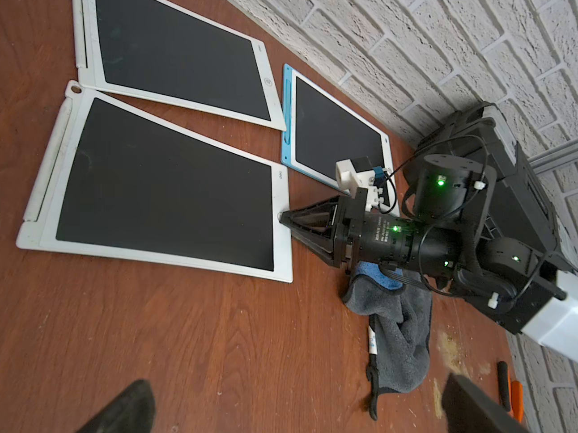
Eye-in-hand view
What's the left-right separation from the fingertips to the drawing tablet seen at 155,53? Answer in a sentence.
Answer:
With respect to the gripper tips, the lateral displacement of the drawing tablet seen at 155,53 is 171 millimetres left.
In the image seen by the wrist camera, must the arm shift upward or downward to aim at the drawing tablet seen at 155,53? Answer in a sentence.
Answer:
In the camera picture, the jaws need to travel toward the drawing tablet seen at 155,53 by going up.
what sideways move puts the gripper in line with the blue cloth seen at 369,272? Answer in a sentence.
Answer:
Lining my fingers up with the blue cloth seen at 369,272 takes a sideways move of 96 millimetres right.
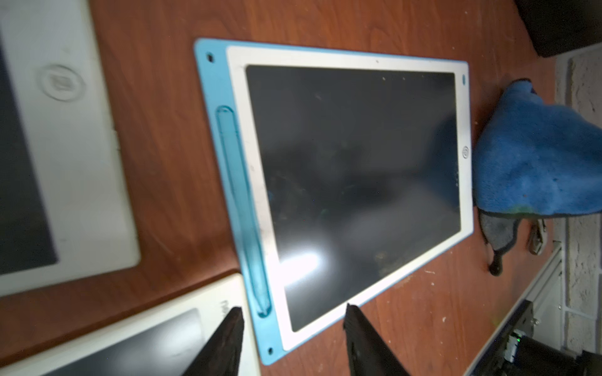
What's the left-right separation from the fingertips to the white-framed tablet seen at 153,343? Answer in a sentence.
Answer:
With respect to the gripper tips, the lateral displacement of the white-framed tablet seen at 153,343 is 75 millimetres left.
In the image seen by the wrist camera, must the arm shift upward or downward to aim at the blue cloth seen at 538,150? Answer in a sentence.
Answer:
In the camera picture, the jaws need to travel toward the blue cloth seen at 538,150 by going up.
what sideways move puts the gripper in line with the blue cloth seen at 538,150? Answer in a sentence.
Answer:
Lining my fingers up with the blue cloth seen at 538,150 takes a sideways move of 271 millimetres right.
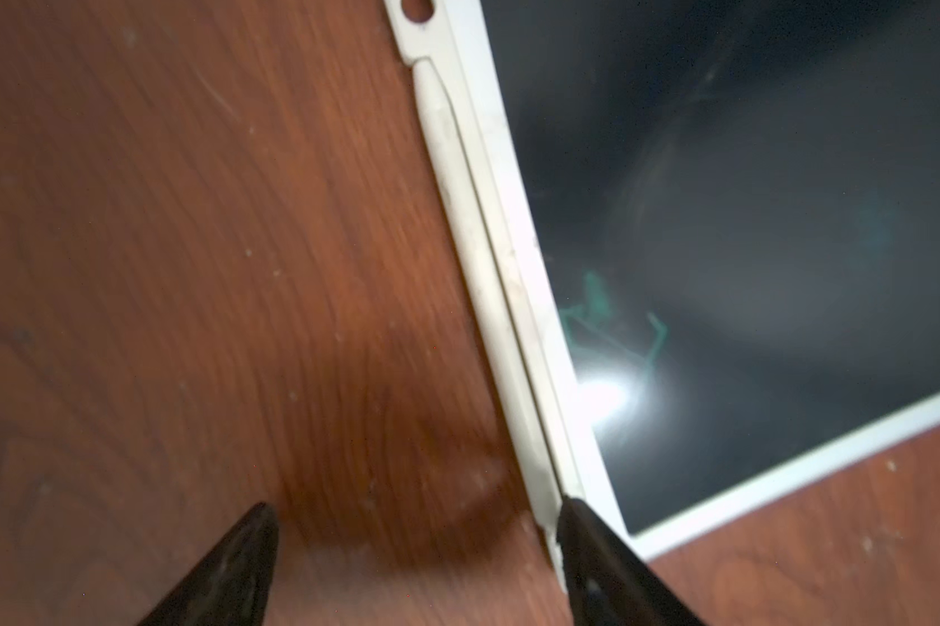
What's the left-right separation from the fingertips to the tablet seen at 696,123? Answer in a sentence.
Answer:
With respect to the gripper tips, the lateral displacement of the tablet seen at 696,123 is 75 millimetres right.
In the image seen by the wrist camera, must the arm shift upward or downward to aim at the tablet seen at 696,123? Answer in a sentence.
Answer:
In the camera picture, the jaws need to travel toward the tablet seen at 696,123 by going up.
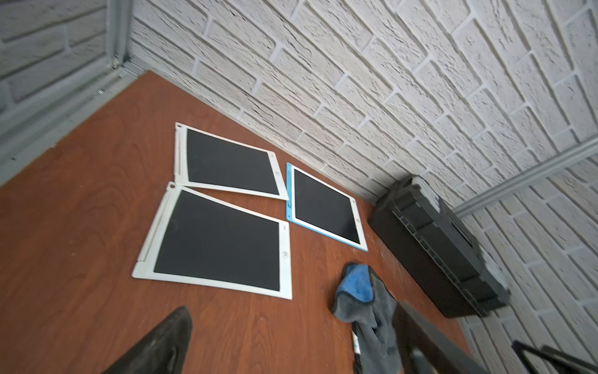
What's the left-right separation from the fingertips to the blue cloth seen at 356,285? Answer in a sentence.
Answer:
With respect to the gripper tips, the lateral displacement of the blue cloth seen at 356,285 is 134 millimetres right.
